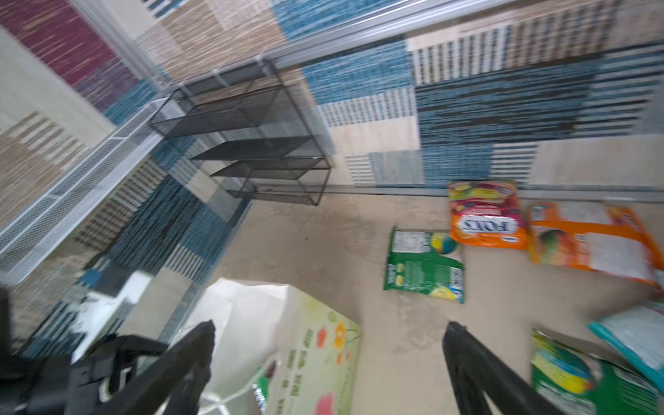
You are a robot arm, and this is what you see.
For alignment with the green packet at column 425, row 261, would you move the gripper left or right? Right.
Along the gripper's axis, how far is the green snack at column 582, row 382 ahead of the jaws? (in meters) 0.107 meters.
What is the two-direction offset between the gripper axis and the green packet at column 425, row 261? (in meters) Right 0.198 meters, down 0.217 meters.
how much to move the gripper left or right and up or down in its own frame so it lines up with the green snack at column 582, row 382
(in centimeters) Right 33.0 centimeters, down 24.0 centimeters.
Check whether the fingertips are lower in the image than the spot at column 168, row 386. No.
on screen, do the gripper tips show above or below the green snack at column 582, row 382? Above.
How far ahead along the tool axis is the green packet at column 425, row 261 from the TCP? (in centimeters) 30.4 centimeters.
